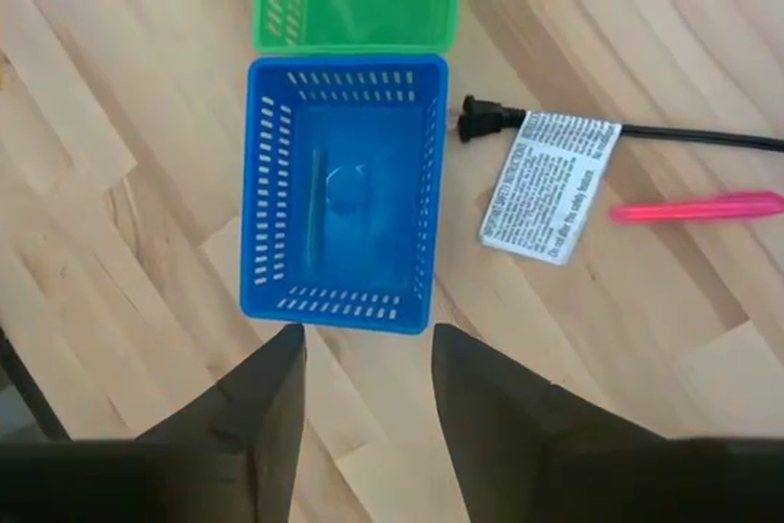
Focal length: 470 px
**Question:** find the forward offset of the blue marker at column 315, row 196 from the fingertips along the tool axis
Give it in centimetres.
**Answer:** about 23.0 cm

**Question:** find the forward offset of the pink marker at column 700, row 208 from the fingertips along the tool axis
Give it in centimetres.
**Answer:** about 17.4 cm

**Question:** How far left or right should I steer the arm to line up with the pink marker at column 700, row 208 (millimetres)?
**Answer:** right by 210 mm

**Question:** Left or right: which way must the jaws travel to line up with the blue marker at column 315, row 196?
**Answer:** left

